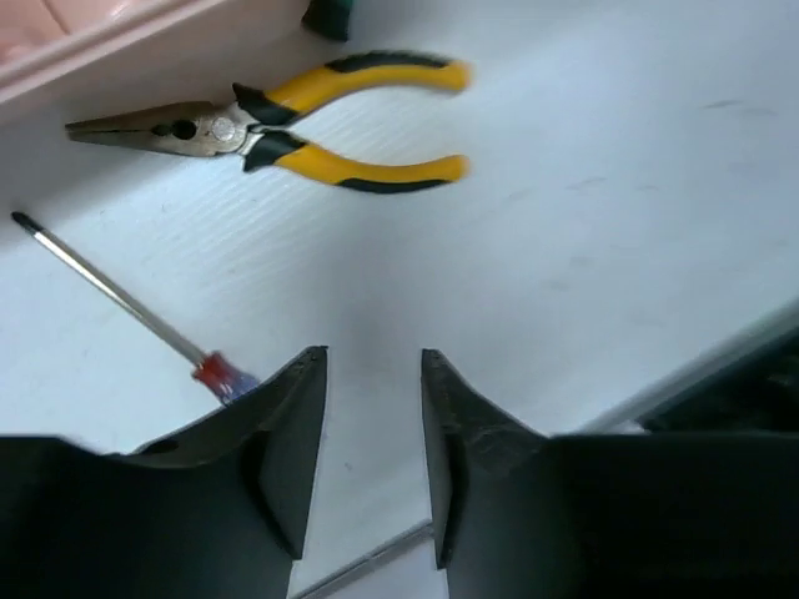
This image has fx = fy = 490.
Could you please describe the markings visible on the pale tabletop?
Faint, streaky grain-like lines
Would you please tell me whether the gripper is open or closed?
Open
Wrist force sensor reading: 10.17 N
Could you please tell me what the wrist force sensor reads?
10.17 N
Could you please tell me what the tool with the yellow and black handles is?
Needle-nose pliers
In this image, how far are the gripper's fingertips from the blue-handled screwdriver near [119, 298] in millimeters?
140 mm.
